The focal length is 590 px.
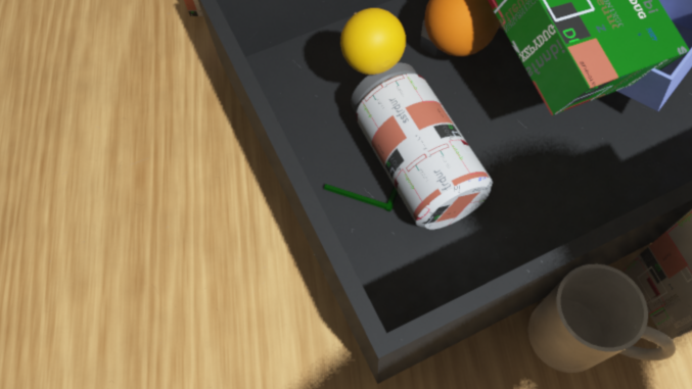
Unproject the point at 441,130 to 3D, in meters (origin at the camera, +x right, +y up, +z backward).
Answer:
(0.086, 0.058, -0.538)

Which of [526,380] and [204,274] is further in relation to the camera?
[204,274]

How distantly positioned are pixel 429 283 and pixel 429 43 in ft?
0.894

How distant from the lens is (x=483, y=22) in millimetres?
588

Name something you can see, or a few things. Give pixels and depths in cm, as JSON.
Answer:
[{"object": "jar", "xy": [419, 147], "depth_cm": 53.1}, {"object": "hex key", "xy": [364, 198], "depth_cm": 59.0}, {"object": "mug", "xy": [595, 320], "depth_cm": 53.3}]

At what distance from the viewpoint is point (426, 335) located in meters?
0.423

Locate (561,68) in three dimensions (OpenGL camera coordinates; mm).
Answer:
(180, 105, -491)

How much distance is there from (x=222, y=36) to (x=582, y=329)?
0.420 meters

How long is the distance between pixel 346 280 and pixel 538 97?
0.337 metres

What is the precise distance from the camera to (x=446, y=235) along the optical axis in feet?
1.889

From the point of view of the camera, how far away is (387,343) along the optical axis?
0.417 metres

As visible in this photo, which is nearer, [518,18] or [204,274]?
[518,18]

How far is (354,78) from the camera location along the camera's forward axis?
2.173 feet

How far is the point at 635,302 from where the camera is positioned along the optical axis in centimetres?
45.9

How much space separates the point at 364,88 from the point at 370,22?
0.071 metres

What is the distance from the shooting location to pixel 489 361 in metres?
0.525

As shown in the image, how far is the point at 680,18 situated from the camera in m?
0.587
